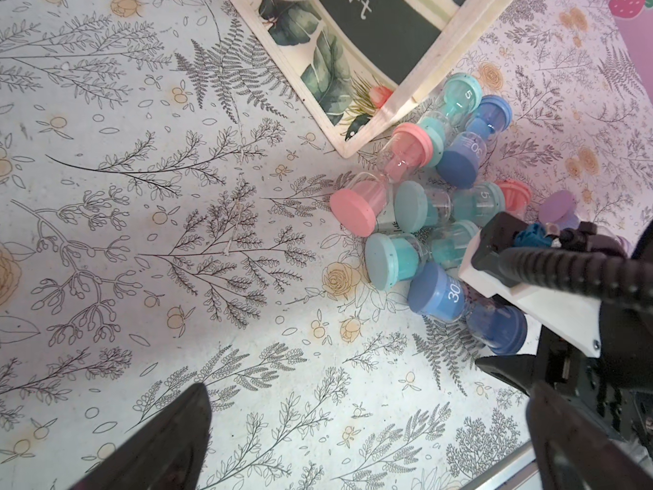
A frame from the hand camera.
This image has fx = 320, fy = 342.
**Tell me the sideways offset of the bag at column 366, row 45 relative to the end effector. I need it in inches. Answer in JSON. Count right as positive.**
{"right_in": -0.2}

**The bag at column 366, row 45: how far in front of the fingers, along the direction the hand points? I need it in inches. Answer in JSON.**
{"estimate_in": 7.9}

